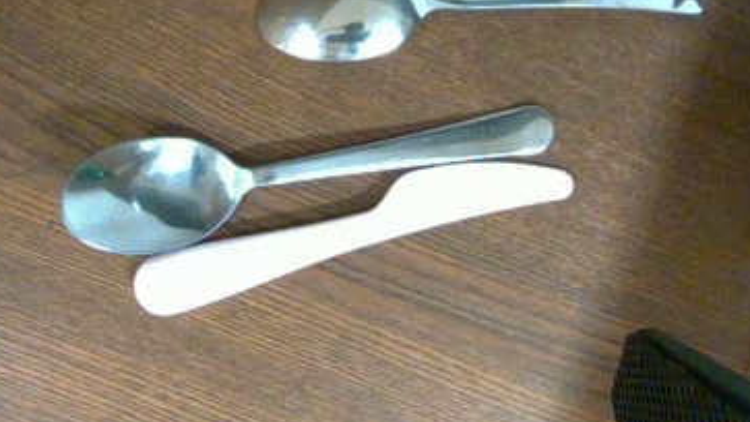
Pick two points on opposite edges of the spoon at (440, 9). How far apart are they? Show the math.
Actual span: about 19.0 cm
Edge pixels: (259, 9), (701, 9)
Span in pixels = 701 - 259 = 442 px
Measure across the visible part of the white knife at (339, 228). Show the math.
Actual span: about 16.7 cm
Edge pixels: (136, 290), (545, 167)
Span in pixels = sqrt((545 - 136)^2 + (290 - 167)^2) = 427 px
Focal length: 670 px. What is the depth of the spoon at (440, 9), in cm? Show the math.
Distance = focal length * actual span / span in pixels = 670 * 19.0 / 442 = 28.8 cm
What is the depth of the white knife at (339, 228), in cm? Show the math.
Distance = focal length * actual span / span in pixels = 670 * 16.7 / 427 = 26.2 cm
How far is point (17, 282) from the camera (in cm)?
25.0
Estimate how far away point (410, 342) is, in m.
0.260
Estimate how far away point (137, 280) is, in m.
0.250
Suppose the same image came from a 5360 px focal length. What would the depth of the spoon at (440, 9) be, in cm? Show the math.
Distance = focal length * actual span / span in pixels = 5360 * 19.0 / 442 = 230.4 cm
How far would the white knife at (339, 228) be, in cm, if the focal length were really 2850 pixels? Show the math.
Distance = focal length * actual span / span in pixels = 2850 * 16.7 / 427 = 111.5 cm
